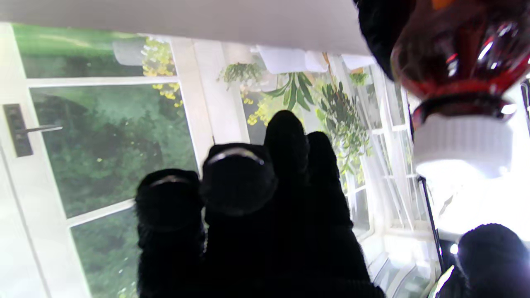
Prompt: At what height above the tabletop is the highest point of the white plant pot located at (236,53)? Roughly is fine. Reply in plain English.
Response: Measured up from the tabletop, the highest point of the white plant pot located at (236,53) is at 42 millimetres.

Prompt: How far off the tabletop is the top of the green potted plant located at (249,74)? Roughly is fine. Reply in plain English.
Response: Measured up from the tabletop, the highest point of the green potted plant located at (249,74) is at 90 millimetres.

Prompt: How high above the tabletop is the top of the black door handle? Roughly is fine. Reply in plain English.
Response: Measured up from the tabletop, the highest point of the black door handle is at 179 millimetres.

